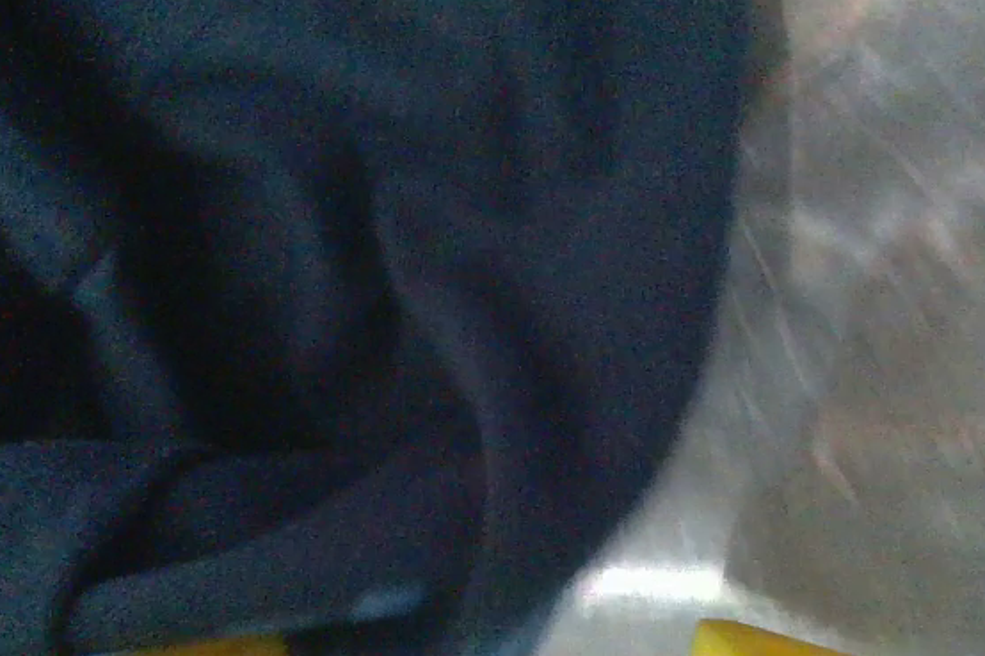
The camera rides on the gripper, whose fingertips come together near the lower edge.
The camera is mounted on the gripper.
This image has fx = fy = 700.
- Euclidean distance to the navy garment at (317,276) from fingertips: 6.0 cm.
